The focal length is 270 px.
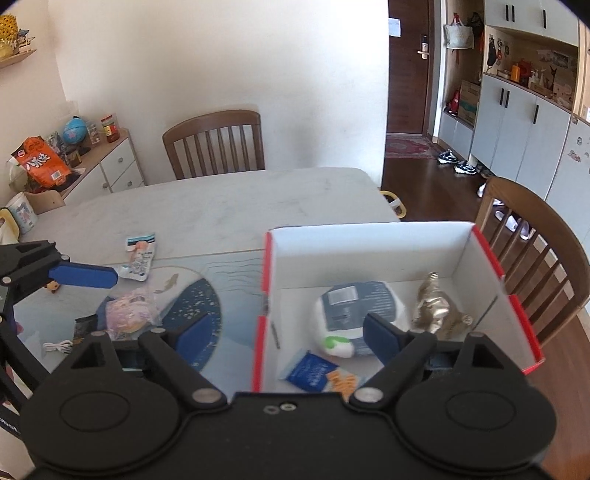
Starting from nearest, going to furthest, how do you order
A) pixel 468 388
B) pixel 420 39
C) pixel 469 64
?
pixel 468 388 < pixel 469 64 < pixel 420 39

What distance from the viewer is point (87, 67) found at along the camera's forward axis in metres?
0.85

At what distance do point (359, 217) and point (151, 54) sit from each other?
1189 millimetres

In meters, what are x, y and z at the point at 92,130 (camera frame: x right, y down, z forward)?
(-1.029, -0.639, 1.059)

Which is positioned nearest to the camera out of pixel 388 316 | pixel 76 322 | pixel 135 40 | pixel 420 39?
pixel 388 316

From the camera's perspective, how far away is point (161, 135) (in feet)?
3.89

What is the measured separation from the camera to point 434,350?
3.11 inches

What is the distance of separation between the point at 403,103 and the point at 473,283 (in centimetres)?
294.3

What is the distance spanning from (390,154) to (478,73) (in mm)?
1280

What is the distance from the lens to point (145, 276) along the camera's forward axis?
17.17 inches

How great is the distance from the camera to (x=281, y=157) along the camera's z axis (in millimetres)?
1317

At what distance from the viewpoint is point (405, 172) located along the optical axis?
217.0cm

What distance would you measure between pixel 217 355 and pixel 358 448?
32.6 centimetres

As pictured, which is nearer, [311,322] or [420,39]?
[311,322]

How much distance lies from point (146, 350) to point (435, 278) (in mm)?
367

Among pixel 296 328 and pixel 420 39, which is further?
pixel 420 39

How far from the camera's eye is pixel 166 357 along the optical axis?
0.07m

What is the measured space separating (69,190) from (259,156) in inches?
33.41

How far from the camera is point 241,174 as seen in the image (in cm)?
67.3

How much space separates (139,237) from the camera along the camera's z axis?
0.49 metres

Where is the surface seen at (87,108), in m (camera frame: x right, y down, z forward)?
(-1.061, -0.757, 1.004)

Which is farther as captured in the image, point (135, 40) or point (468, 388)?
point (135, 40)

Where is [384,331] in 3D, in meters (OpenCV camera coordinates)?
(0.042, 0.035, 0.112)
